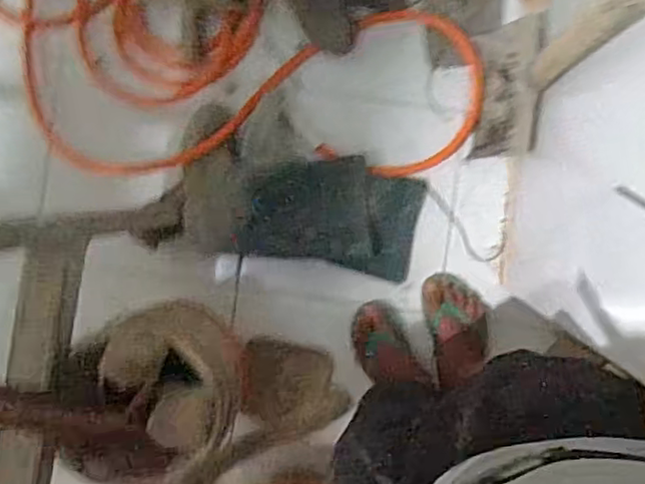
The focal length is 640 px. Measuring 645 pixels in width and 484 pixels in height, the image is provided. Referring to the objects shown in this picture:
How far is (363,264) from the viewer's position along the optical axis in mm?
1259

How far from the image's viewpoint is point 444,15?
1.194 meters

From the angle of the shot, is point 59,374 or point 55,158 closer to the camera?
point 59,374

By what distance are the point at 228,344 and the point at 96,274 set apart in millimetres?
323

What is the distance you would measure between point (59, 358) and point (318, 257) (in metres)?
0.504

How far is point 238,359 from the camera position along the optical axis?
3.929 feet

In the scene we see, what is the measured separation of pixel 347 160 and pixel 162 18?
437 mm

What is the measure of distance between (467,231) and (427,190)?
112 millimetres

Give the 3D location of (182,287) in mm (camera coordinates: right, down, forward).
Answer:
(-254, 81, 1222)

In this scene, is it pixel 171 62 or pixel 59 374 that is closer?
pixel 59 374

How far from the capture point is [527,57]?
1.102m

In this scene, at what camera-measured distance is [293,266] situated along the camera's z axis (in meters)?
1.279

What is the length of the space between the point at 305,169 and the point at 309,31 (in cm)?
26.4

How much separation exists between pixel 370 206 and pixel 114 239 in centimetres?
46.6

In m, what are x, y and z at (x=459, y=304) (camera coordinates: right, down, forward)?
(0.269, 0.119, 1.228)

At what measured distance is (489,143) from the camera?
47.52 inches

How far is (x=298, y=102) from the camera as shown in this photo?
124.4 centimetres

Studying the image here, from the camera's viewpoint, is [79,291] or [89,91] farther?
[89,91]

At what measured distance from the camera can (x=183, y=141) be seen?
124.2cm

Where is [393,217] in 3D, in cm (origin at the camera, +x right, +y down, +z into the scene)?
(14.2, -4.9, 124.6)

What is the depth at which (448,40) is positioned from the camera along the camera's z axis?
120.7 cm
